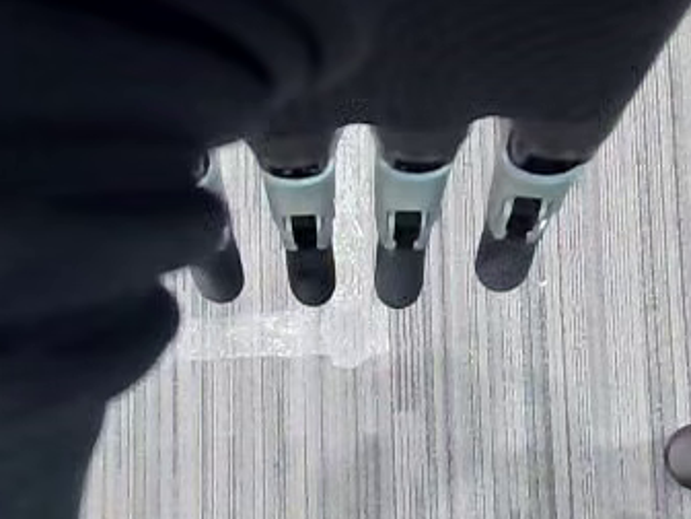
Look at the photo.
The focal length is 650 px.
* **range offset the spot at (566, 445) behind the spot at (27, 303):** 53.0 cm.
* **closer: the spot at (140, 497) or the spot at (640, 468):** The spot at (640, 468).
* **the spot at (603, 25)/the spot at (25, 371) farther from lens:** The spot at (603, 25).
